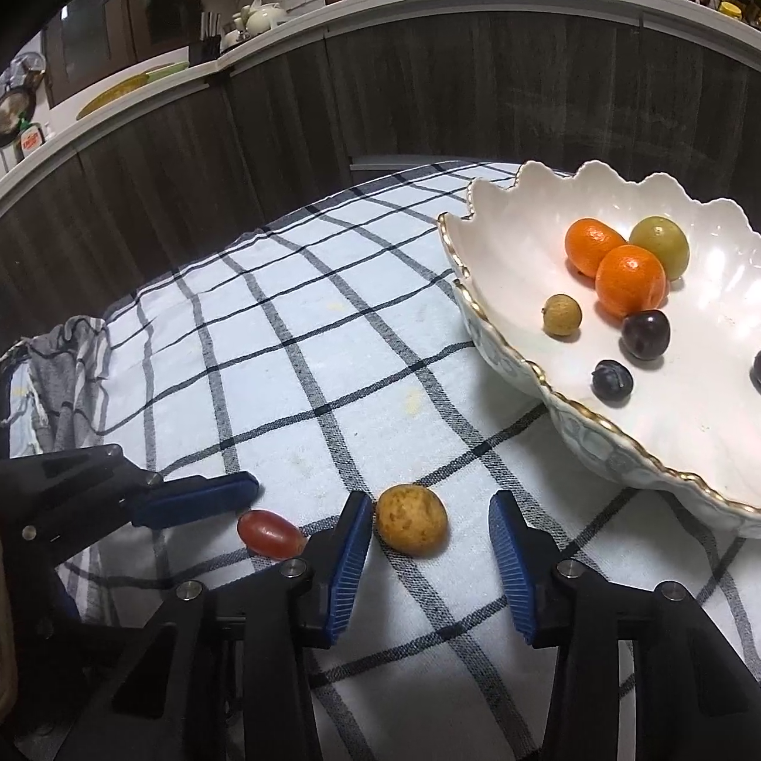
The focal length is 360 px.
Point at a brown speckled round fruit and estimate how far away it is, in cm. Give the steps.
Position in the image: (410, 513)
Edge pixels: (411, 484), (411, 555)
Size in pixels = 555 − 484 = 71 px
Physical size ≈ 2.5 cm
Depth = focal length × physical size / size in pixels = 360 × 2.5 / 71 = 12.7 cm
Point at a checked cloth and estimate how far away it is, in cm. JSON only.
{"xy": [309, 357], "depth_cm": 20.2}
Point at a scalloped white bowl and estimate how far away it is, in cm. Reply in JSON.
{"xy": [735, 442], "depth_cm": 13.4}
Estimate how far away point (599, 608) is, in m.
0.061
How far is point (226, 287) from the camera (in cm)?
26.4
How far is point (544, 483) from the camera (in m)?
0.145
